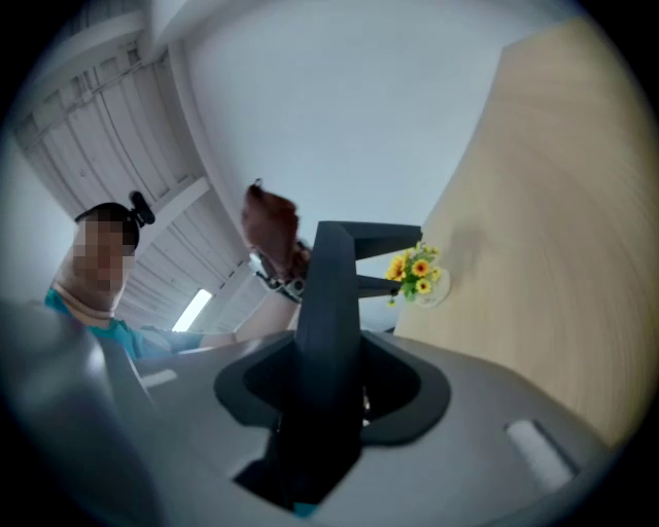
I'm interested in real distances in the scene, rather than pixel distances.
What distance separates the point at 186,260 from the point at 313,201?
178.8 centimetres

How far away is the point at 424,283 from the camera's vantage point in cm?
32.4

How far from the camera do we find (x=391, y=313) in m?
2.001

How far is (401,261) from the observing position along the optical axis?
15.18 inches

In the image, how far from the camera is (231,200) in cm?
143.6

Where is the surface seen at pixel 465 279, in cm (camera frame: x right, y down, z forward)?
(30.7, 4.7, 28.9)

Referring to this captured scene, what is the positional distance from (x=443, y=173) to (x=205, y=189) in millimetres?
1885

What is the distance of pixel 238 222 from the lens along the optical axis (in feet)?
5.462

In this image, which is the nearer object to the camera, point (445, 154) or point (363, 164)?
point (445, 154)

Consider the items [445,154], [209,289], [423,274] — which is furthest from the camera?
[209,289]

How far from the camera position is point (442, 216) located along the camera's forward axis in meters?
0.556

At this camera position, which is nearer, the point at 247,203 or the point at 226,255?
the point at 247,203

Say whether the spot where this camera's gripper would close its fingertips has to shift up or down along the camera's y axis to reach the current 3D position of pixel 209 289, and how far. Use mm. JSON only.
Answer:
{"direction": "down", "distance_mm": 423}

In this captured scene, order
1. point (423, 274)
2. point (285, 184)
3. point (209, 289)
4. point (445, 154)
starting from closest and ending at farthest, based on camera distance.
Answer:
point (423, 274) → point (445, 154) → point (285, 184) → point (209, 289)

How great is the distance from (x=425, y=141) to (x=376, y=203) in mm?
419

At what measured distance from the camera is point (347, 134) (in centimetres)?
61.8

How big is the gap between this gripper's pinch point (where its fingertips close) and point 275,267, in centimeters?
13.7

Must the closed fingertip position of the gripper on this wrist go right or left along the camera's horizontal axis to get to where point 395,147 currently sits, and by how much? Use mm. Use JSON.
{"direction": "right", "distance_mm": 292}

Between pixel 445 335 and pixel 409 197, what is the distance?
0.690 metres

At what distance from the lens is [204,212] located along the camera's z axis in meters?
1.522

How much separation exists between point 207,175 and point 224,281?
1767 mm

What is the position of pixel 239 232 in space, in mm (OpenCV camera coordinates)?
(-1141, -331, 1735)

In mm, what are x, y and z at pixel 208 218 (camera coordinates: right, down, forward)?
(-1542, -503, 1609)

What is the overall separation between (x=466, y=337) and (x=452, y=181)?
0.626m

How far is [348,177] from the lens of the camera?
31.63 inches

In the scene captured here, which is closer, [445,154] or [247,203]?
[247,203]

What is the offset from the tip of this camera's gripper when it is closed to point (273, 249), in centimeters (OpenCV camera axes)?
(-6.4, -6.4, 7.4)
